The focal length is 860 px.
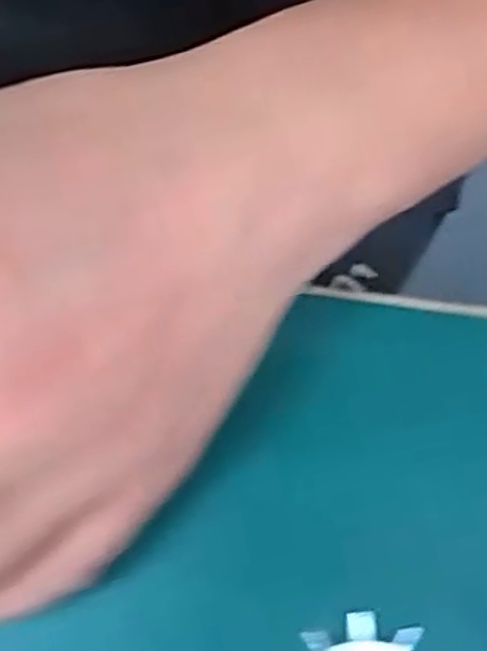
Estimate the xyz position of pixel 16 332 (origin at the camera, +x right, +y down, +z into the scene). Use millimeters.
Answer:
(-43, 1, 167)

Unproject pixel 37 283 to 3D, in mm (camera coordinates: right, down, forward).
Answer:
(-39, -8, 169)

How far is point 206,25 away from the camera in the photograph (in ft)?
0.999

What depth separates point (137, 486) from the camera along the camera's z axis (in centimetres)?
19.7

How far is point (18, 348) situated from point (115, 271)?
2.4 cm

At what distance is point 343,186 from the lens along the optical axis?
0.664ft

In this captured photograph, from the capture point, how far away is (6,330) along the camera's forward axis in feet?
0.546

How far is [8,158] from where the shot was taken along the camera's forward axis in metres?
0.179

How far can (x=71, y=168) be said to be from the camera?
0.176 meters

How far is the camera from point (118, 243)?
6.94 inches

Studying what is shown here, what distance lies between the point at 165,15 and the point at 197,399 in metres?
0.166

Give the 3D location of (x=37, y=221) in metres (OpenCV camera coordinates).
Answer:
(-0.040, -0.020, 0.171)

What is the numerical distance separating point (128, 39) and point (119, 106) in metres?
0.139

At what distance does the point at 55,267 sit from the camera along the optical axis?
17.1cm

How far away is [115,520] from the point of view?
20.0 cm
